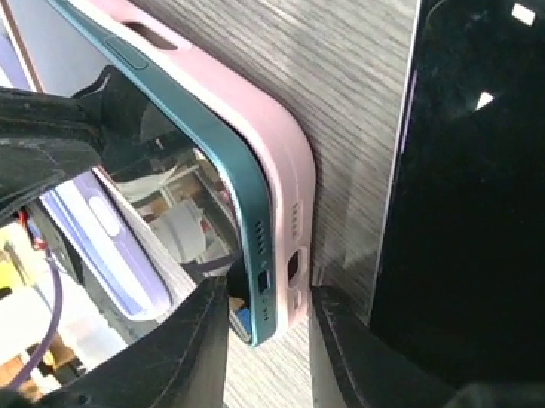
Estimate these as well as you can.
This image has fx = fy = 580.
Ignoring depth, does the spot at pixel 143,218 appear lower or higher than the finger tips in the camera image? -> higher
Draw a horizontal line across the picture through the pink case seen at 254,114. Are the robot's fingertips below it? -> yes
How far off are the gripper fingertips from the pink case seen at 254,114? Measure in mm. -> 52 mm
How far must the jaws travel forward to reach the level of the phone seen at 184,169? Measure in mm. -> 16 mm
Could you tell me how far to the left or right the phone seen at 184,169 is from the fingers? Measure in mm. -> 19 mm left
